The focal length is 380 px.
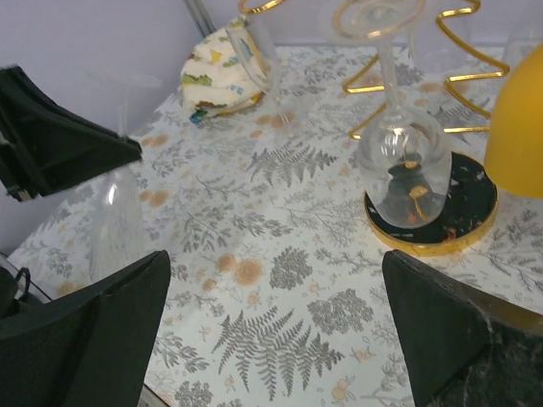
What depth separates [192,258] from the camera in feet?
1.825

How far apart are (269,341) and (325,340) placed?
67 mm

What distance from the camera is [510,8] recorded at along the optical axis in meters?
0.594

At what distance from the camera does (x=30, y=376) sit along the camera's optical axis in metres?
0.067

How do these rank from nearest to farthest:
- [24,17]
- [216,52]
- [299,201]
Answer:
1. [299,201]
2. [24,17]
3. [216,52]

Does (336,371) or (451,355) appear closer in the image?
(451,355)

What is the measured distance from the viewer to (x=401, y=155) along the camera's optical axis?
0.258 meters

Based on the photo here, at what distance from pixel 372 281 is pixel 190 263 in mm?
264

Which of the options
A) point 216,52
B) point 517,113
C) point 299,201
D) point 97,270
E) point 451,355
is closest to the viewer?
point 451,355

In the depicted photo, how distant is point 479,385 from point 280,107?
2.238 ft

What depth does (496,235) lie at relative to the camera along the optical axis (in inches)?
16.22

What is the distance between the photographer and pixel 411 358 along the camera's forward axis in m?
0.118

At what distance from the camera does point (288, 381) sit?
0.394 meters

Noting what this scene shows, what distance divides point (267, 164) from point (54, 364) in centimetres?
56.7

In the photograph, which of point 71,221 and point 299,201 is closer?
point 299,201

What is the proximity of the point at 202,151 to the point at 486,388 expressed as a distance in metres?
0.683

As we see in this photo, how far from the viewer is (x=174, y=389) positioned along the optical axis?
1.424ft

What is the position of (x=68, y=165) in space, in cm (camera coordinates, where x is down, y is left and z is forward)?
(-3.2, 17.1, 31.9)

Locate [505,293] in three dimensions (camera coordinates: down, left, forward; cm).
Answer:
(9.1, -23.6, 37.0)

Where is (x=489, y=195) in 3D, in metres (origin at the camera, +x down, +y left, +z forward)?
(-0.009, -0.249, 0.422)

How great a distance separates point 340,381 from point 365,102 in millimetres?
451

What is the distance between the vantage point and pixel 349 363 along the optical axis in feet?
1.256

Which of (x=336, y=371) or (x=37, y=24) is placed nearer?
(x=336, y=371)
